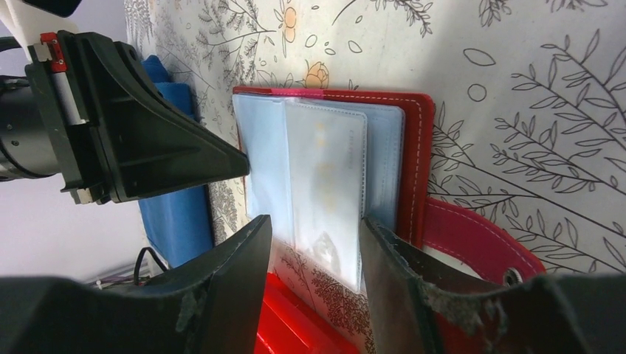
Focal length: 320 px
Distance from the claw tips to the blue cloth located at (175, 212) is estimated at 23.0cm.
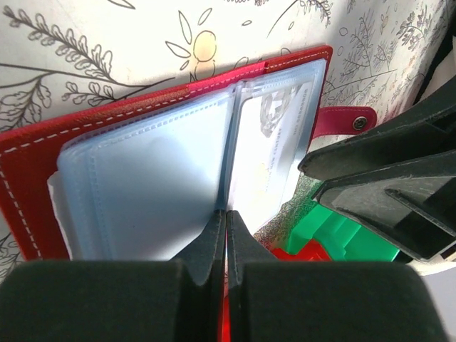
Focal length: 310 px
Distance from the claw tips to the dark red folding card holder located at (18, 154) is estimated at 9.5cm.
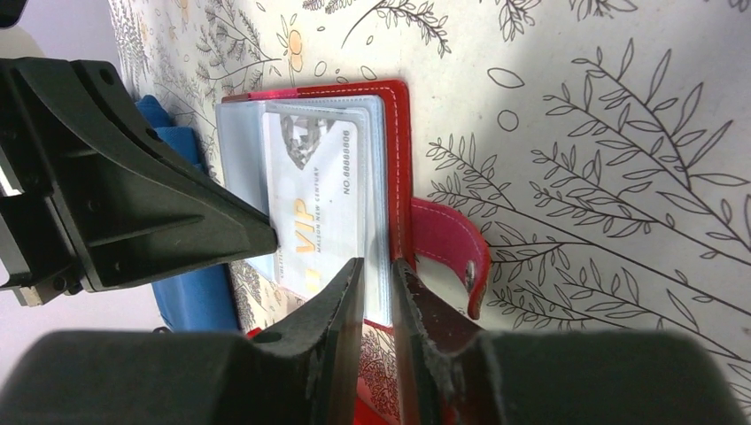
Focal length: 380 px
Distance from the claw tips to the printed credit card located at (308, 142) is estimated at 6.0cm.
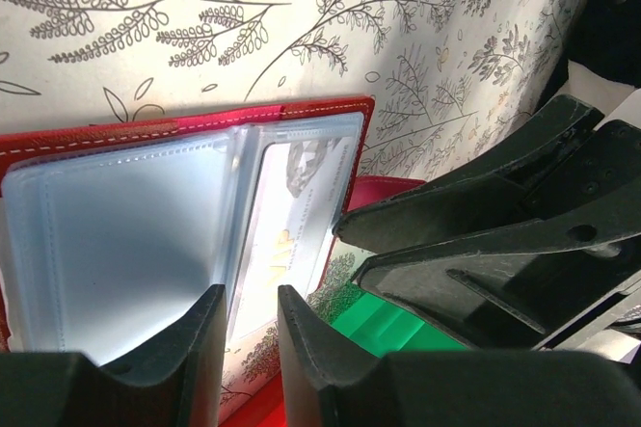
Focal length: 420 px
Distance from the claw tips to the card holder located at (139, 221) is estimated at 4.8cm.
